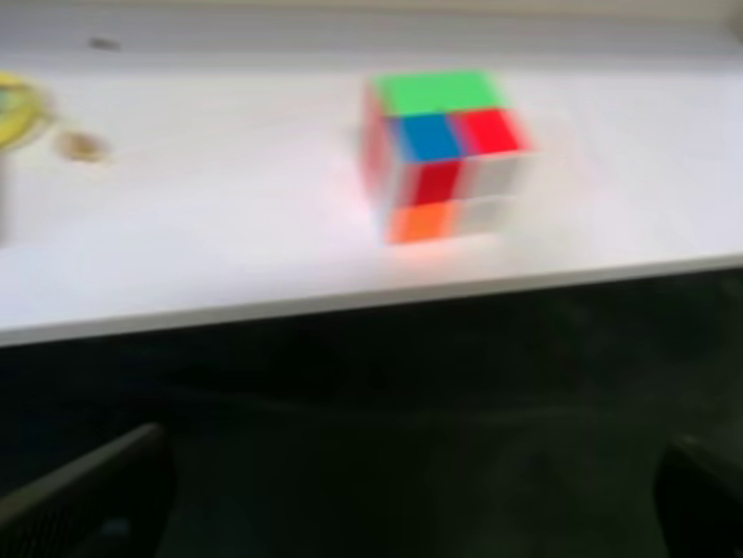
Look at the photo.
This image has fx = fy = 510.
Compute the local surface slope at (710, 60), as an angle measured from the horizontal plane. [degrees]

0°

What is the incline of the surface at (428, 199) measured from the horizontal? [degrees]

89°

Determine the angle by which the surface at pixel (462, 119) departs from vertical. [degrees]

90°

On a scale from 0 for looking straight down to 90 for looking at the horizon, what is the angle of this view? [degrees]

33°

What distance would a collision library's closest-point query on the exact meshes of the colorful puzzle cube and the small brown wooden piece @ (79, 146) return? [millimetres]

115 millimetres

